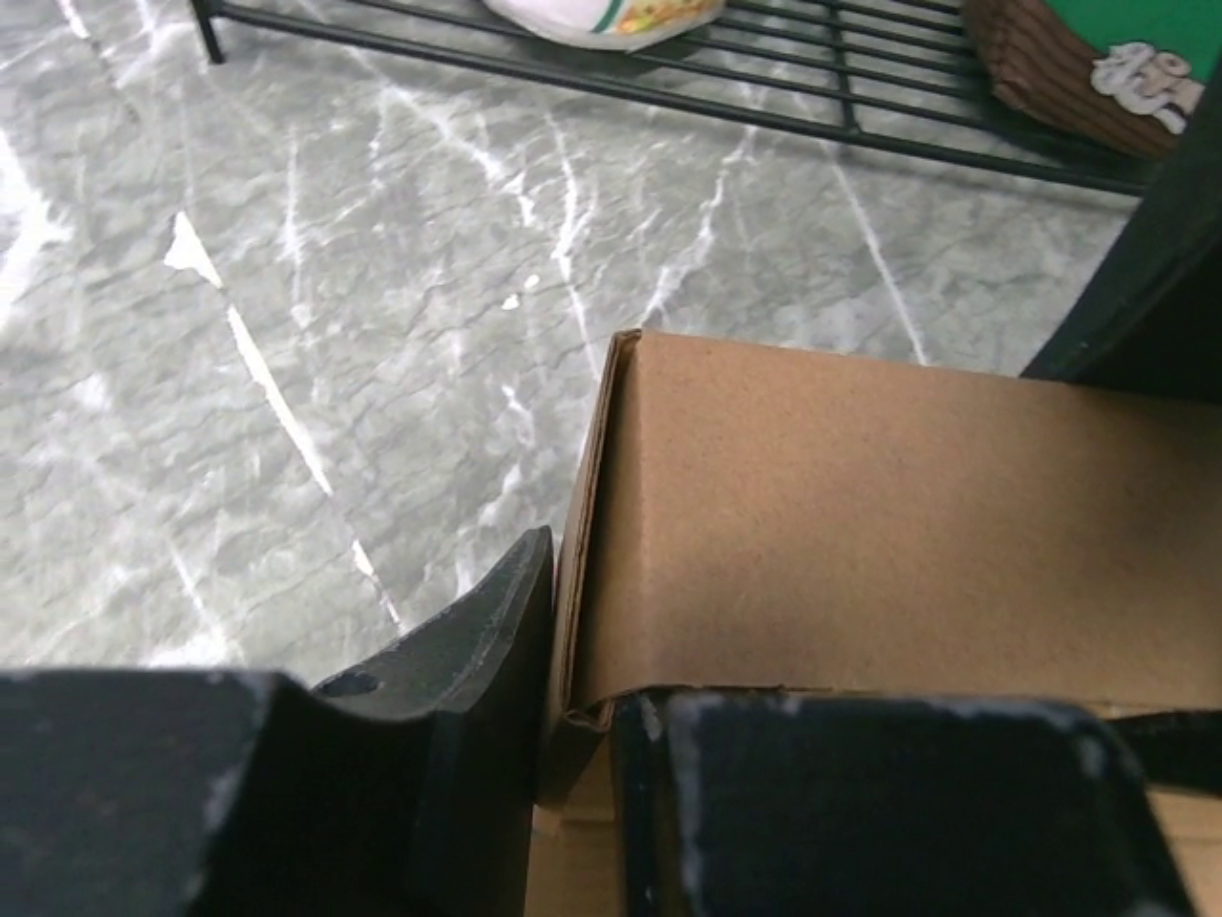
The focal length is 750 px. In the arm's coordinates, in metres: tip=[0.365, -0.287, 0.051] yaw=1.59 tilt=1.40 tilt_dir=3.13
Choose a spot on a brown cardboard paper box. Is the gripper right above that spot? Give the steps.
Brown cardboard paper box: pixel (795, 520)
Where the gripper would land: (578, 552)
Error right in the image ≈ 0.016 m
Error up in the image ≈ -0.022 m (measured in the arm's xy plane; from this camera angle, the point appears above the landing spot)
Image right, in the arm's axes = (cos(yaw), sin(yaw)) = (cos(1.59), sin(1.59)) = (-0.019, 1.000)
Image up, in the arm's axes = (-sin(yaw), cos(yaw)) = (-1.000, -0.019)
Move = error right * image right + error up * image up = 0.016 * (-0.019, 1.000) + (-0.022) * (-1.000, -0.019) = (0.022, 0.016) m
New position = tip + move = (0.365, -0.287) + (0.022, 0.016) = (0.387, -0.271) m
Length of the move = sqrt(0.022^2 + 0.016^2) = 0.027 m
Lined up (within 0.02 m)? 0.027 >= 0.02, so no
